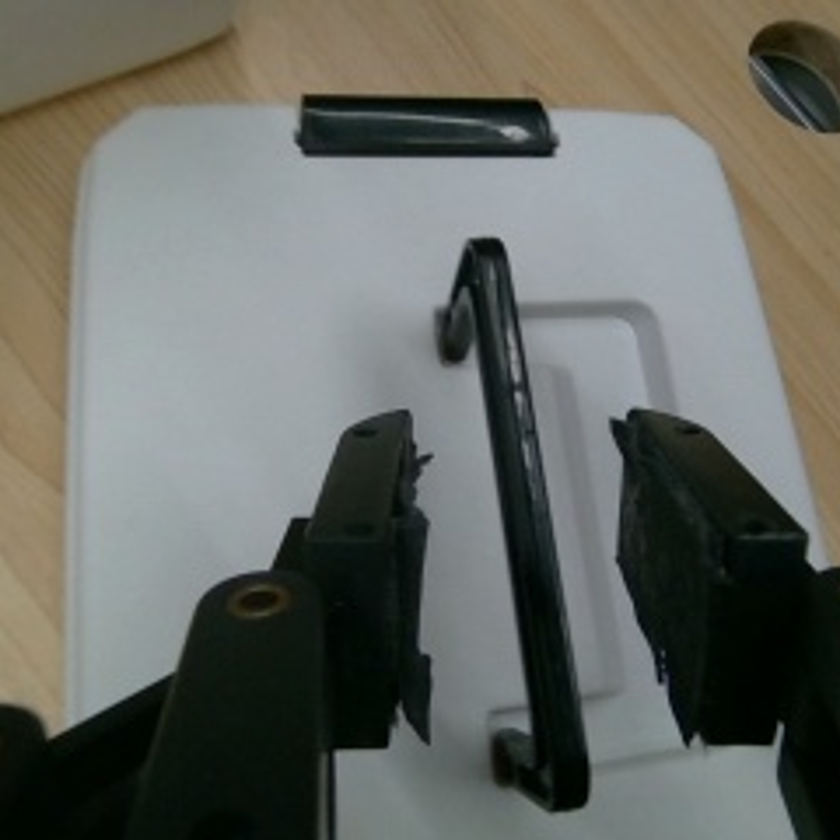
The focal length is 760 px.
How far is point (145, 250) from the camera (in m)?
0.18
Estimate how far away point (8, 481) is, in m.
0.18
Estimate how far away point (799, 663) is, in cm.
7.3
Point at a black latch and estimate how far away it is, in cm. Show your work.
Location: (425, 124)
Edges: (299, 126), (551, 126)
Size in pixels = 551 - 299 = 252 px
Real size ≈ 6.9 cm
Distance from the camera = focal length * real size / size in pixels = 760 * 6.9 / 252 = 20.8 cm
